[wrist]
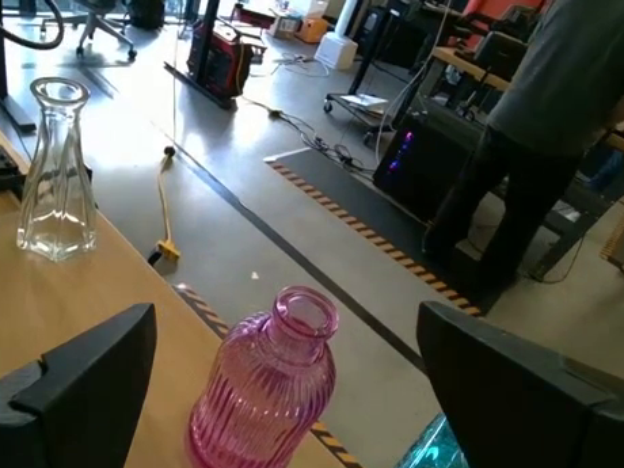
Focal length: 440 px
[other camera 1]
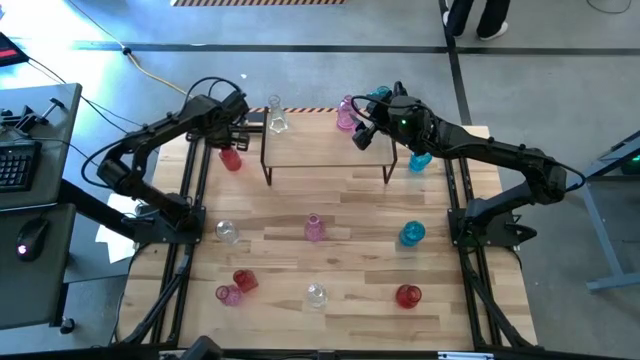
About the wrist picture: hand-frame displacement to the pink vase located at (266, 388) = 0.3 cm left, then 7.8 cm down, then 7.0 cm forward
